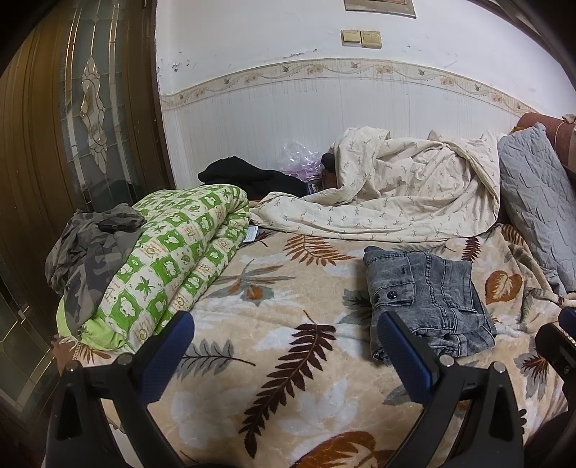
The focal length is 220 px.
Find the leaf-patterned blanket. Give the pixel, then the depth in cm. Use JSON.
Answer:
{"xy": [288, 288], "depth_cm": 40.1}

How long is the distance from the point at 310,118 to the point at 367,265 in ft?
2.493

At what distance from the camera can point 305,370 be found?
25.5 centimetres

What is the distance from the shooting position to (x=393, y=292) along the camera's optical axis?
0.275m

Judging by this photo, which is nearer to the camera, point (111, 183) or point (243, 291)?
point (243, 291)

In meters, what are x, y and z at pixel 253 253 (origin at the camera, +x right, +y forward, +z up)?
(-0.071, 0.513, -0.014)

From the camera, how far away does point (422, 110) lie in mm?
665

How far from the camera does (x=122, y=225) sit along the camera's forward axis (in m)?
0.293

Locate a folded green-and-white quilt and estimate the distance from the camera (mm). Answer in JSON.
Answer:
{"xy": [173, 266], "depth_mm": 307}

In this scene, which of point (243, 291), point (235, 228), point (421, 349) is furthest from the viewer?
point (235, 228)

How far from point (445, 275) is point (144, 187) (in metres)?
1.234

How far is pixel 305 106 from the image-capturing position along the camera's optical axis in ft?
2.686

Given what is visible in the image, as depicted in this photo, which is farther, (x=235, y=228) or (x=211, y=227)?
(x=235, y=228)

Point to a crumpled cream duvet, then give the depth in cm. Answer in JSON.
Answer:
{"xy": [396, 191], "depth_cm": 60.2}

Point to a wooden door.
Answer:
[72, 126]

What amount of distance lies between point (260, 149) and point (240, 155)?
112mm

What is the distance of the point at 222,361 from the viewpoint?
10.53 inches

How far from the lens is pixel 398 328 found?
9.1cm

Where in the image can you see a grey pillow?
[540,194]

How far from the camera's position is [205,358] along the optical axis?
0.273 metres

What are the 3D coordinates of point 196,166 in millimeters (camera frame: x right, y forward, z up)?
(-500, 1125, 461)

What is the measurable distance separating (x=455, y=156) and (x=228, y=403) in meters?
0.888
